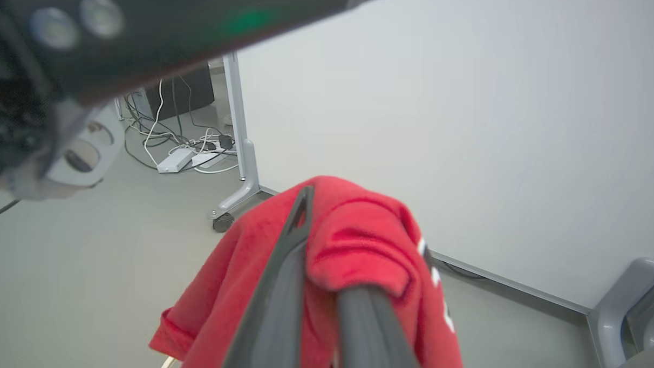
<question>Depth-wise, which is further back, the surface at (605, 15) or the surface at (358, 143)?
(1) the surface at (358, 143)
(2) the surface at (605, 15)</question>
<answer>1</answer>
<question>I need the actual distance from the surface at (240, 77) to the surface at (249, 113), not the on-screen one.
(1) 27.9 centimeters
(2) 9.8 centimeters
(3) 13.9 centimeters
(4) 19.7 centimeters</question>
<answer>2</answer>
<question>Can you tell if the surface at (530, 154) is closer to the camera than the surface at (249, 113)?
(1) No
(2) Yes</question>
<answer>2</answer>
<question>Which is the closer of the two, the surface at (240, 77) or the surface at (435, 188)?
(1) the surface at (240, 77)
(2) the surface at (435, 188)</question>
<answer>2</answer>
<question>Where along the depth axis is the surface at (68, 270), counting from the camera?
(1) 32.7 centimeters
(2) 66.5 centimeters</question>
<answer>2</answer>
<question>How far apart are the surface at (358, 143) and the surface at (435, 188) in real space, point to point?
(1) 20.2 centimeters
(2) 10.0 centimeters</question>
<answer>1</answer>
<question>Between the surface at (605, 15) and the surface at (530, 154), how far is it?
(1) 22.1 centimeters
(2) 42.6 centimeters</question>
<answer>1</answer>
